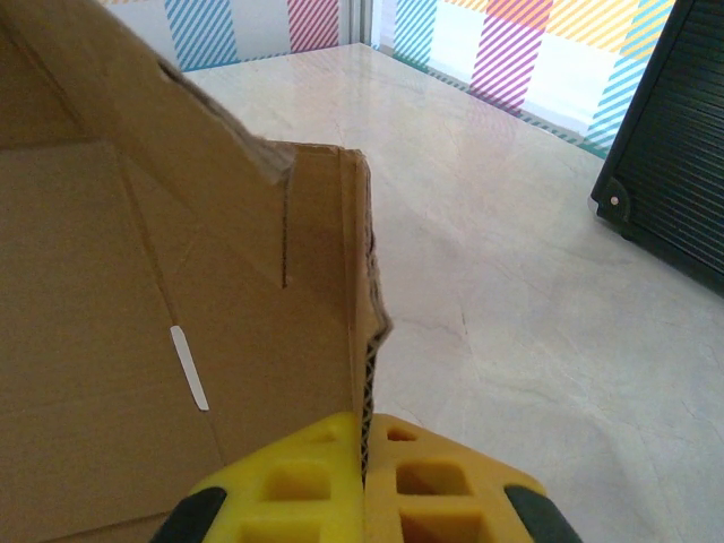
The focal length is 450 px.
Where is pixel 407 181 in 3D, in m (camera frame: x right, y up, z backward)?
(0.044, 0.080, -0.388)

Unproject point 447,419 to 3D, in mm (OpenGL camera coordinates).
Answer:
(45, -73, -221)

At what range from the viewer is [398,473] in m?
0.069

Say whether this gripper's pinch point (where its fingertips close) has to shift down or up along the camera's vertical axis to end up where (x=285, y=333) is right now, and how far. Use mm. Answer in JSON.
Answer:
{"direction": "up", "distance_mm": 20}

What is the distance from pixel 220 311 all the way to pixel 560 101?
49.2 centimetres

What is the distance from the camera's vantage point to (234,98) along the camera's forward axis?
0.518 metres

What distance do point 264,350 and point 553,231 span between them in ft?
0.950

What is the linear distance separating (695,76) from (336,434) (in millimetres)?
294

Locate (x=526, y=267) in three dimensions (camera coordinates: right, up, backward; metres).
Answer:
(0.117, 0.004, -0.306)

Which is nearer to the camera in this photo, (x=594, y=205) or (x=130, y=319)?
(x=130, y=319)

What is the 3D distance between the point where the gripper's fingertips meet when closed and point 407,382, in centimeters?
14.7

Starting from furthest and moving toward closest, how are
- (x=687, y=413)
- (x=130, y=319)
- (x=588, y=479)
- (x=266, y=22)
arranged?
(x=266, y=22)
(x=687, y=413)
(x=588, y=479)
(x=130, y=319)

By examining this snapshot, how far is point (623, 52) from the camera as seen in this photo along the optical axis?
0.409 meters

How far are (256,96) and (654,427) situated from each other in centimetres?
49.4

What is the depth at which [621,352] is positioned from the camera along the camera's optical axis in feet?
0.830

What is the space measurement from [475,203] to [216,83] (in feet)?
1.245

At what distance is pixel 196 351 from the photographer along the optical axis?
109mm

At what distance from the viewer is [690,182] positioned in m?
0.272

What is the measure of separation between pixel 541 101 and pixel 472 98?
0.257ft

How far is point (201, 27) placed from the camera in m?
0.608

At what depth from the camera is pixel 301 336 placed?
110mm

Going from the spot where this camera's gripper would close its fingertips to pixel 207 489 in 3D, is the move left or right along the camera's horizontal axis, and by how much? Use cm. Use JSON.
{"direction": "left", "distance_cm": 2.3}

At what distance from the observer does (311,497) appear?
0.233 ft

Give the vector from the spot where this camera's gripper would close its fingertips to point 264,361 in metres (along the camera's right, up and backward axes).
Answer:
(-0.025, 0.013, -0.019)

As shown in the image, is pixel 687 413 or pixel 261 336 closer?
pixel 261 336

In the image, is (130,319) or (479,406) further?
(479,406)

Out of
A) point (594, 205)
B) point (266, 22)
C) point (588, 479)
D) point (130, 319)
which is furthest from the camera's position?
point (266, 22)
